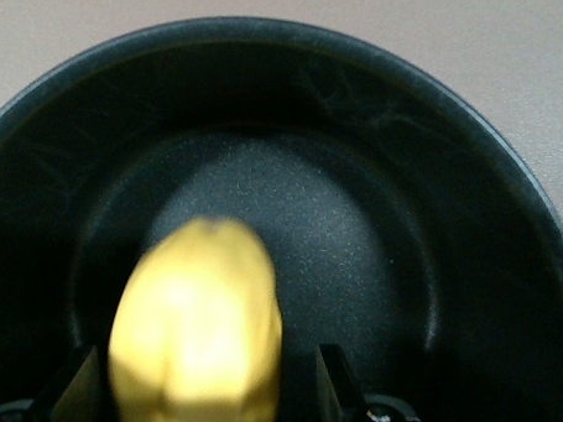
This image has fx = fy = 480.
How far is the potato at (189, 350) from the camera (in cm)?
15.3
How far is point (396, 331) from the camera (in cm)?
18.7
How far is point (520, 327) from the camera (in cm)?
13.3
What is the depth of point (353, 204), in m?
0.19
